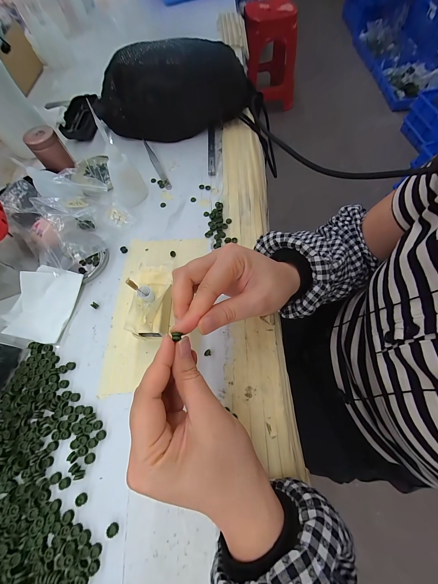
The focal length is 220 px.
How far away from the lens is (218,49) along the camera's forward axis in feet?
1.031

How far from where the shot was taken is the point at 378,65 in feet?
5.732

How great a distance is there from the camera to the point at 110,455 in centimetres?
21.9

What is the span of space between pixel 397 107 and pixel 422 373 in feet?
7.285

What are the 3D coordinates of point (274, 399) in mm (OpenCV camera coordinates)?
(56, 109, 227)

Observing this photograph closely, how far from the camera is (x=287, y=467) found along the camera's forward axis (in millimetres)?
202

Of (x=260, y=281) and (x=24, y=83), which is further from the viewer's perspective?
(x=24, y=83)

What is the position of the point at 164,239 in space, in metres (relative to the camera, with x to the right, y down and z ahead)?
(-0.077, -0.074, 0.316)

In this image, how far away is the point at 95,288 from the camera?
29.2cm

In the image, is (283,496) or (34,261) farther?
(34,261)

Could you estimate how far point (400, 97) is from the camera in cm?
156.8

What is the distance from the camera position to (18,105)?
0.363 metres

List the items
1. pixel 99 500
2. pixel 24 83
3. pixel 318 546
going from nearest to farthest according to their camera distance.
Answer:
pixel 318 546 → pixel 99 500 → pixel 24 83

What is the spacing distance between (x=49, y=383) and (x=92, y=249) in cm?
17.2

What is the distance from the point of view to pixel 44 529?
194 millimetres

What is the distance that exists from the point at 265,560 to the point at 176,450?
0.255 ft

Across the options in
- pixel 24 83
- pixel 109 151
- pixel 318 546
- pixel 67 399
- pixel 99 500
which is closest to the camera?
pixel 318 546

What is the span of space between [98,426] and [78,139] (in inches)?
18.65

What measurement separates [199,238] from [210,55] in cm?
26.5

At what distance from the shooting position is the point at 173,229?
32.4cm

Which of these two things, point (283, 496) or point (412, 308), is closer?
point (283, 496)

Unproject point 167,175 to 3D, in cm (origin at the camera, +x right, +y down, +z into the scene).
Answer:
(-8.4, -19.1, 36.6)

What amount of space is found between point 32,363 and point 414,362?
15.21 inches
